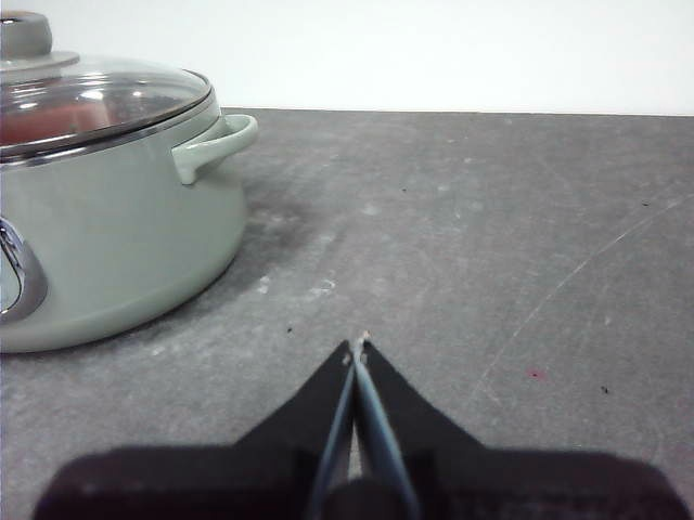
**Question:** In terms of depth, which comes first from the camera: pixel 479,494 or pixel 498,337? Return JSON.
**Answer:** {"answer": "pixel 479,494"}

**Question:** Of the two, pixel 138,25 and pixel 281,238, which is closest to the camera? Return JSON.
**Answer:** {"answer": "pixel 281,238"}

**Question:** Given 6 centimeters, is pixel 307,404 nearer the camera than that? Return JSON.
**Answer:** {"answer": false}

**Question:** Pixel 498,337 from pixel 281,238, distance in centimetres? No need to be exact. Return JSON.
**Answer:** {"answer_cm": 22}

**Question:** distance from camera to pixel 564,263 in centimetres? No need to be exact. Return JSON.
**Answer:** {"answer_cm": 38}

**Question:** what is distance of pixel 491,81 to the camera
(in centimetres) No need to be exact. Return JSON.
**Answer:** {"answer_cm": 72}

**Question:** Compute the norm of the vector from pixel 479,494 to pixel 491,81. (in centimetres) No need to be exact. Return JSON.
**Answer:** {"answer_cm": 75}

